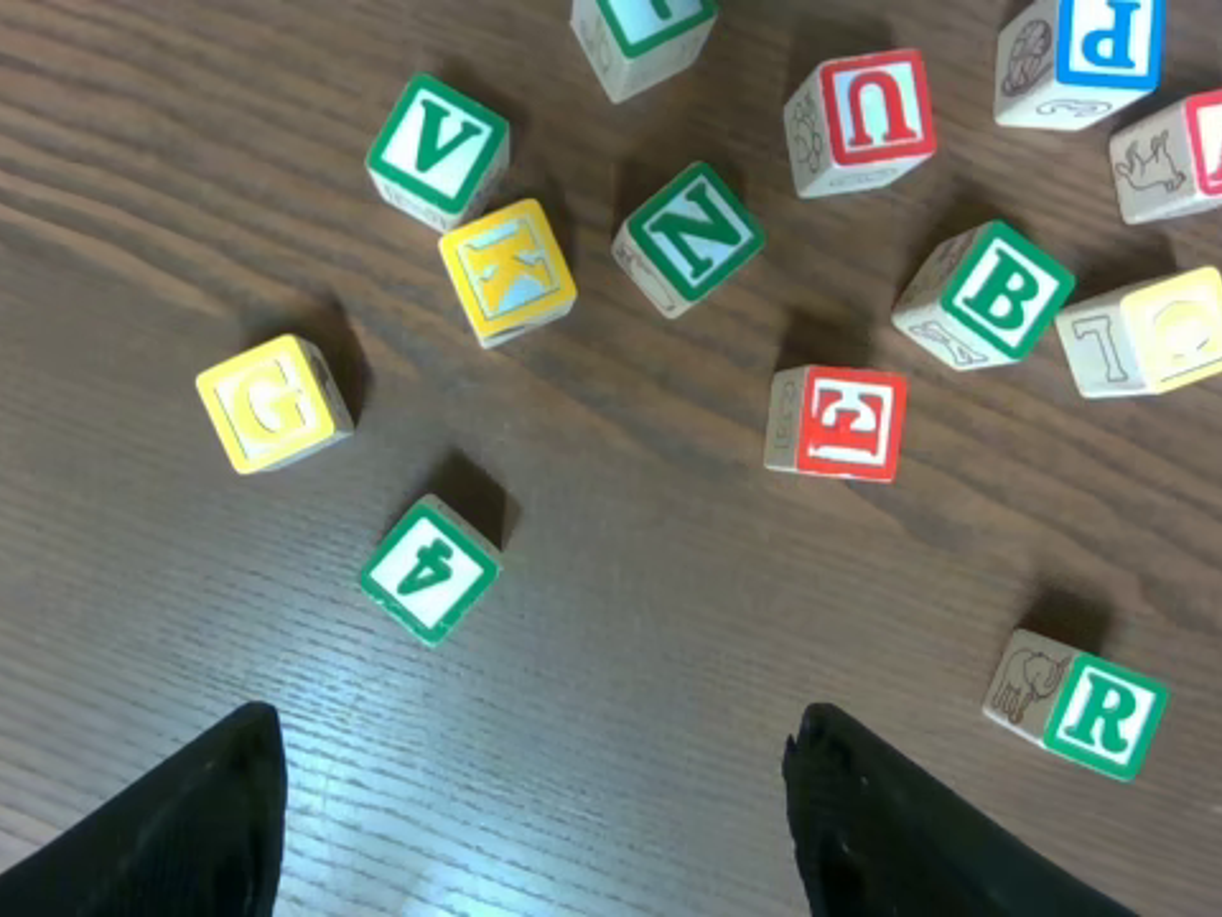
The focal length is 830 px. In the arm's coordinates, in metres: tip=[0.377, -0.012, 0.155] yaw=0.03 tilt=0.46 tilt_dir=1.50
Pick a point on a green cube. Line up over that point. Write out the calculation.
Green cube: pixel (431, 571)
Spot straight below the gripper: (502, 583)
Offset right in the picture ≈ -0.020 m
Offset up in the picture ≈ 0.004 m
Picture right, in the arm's axes = (cos(yaw), sin(yaw)) = (cos(0.03), sin(0.03)) = (1.000, 0.030)
Picture up, in the arm's axes = (-sin(yaw), cos(yaw)) = (-0.030, 1.000)
Move = offset right × picture right + offset up × picture up = -0.020 × (1.000, 0.030) + 0.004 × (-0.030, 1.000) = (-0.020, 0.003) m
Target = tip + move = (0.377, -0.012) + (-0.020, 0.003) = (0.357, -0.009) m
Distance to move = √((-0.020)² + 0.003²) = 0.02022 m
Lined up before the move (within 0.02 m)? 0.02022 ≥ 0.02, so no
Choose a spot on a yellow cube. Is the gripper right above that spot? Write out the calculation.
Yellow cube: pixel (505, 258)
Spot straight below the gripper: (502, 583)
Offset right in the picture ≈ 0.000 m
Offset up in the picture ≈ 0.089 m
Picture right, in the arm's axes = (cos(yaw), sin(yaw)) = (cos(0.03), sin(0.03)) = (1.000, 0.030)
Picture up, in the arm's axes = (-sin(yaw), cos(yaw)) = (-0.030, 1.000)
Move = offset right × picture right + offset up × picture up = 0.000 × (1.000, 0.030) + 0.089 × (-0.030, 1.000) = (-0.003, 0.089) m
Target = tip + move = (0.377, -0.012) + (-0.003, 0.089) = (0.374, 0.077) m
Distance to move = √((-0.003)² + 0.089²) = 0.089 m
Lined up (within 0.02 m)? 0.089 ≥ 0.02, so no
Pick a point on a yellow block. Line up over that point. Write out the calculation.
Yellow block: pixel (1177, 309)
Spot straight below the gripper: (502, 583)
Offset right in the picture ≈ 0.189 m
Offset up in the picture ≈ 0.080 m
Picture right, in the arm's axes = (cos(yaw), sin(yaw)) = (cos(0.03), sin(0.03)) = (1.000, 0.030)
Picture up, in the arm's axes = (-sin(yaw), cos(yaw)) = (-0.030, 1.000)
Move = offset right × picture right + offset up × picture up = 0.189 × (1.000, 0.030) + 0.080 × (-0.030, 1.000) = (0.187, 0.086) m
Target = tip + move = (0.377, -0.012) + (0.187, 0.086) = (0.564, 0.074) m
Distance to move = √(0.187² + 0.086²) = 0.206 m
Lined up before the move (within 0.02 m)? 0.206 ≥ 0.02, so no
